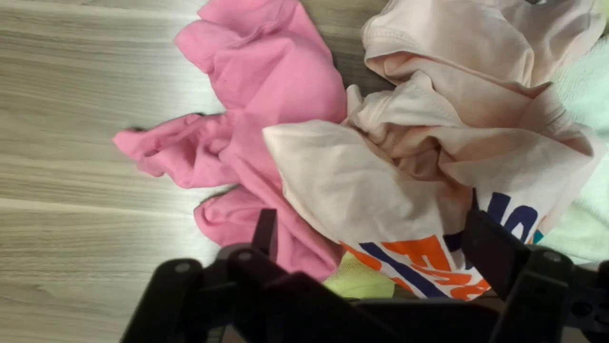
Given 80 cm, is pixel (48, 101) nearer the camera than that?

Yep.

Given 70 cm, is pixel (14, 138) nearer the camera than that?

Yep.

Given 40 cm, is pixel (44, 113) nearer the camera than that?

Yep.

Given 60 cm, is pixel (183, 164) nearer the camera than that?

Yep.

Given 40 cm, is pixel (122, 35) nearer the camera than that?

Yep.

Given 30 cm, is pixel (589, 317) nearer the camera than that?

Yep.

